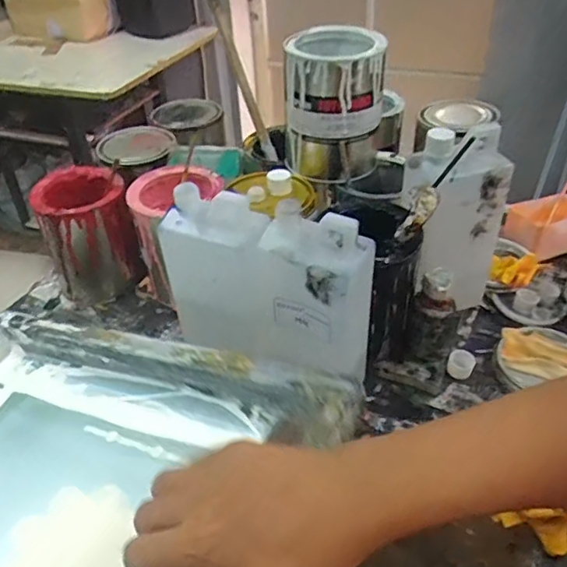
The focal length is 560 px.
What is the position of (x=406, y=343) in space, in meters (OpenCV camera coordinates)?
(0.140, 0.068, 0.639)

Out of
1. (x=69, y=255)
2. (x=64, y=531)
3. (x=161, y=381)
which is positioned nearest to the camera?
(x=64, y=531)

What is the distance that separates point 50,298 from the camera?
744 mm

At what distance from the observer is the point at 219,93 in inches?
85.38

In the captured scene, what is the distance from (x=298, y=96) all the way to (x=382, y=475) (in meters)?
0.41

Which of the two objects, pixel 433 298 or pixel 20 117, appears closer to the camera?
pixel 433 298

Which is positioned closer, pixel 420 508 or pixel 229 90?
pixel 420 508

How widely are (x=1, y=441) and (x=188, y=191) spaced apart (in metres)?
0.30

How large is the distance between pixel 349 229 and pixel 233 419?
0.20 meters

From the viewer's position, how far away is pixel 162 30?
192.8cm

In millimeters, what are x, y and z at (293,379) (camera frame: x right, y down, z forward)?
(8, 81, 473)

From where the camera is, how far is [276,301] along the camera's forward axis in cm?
52.4

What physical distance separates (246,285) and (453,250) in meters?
0.26

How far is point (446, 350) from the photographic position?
24.80 inches

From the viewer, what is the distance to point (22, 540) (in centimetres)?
44.7

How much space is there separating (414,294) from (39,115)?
1600 millimetres

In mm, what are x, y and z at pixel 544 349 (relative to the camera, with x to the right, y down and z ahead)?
(291, 73, 628)

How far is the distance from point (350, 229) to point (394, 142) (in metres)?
0.43

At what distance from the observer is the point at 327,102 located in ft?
1.88

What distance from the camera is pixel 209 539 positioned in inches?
11.43

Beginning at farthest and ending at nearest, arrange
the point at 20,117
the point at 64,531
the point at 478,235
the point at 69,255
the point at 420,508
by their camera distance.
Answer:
the point at 20,117
the point at 69,255
the point at 478,235
the point at 64,531
the point at 420,508

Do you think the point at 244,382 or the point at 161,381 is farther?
the point at 161,381

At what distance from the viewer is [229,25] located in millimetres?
2037
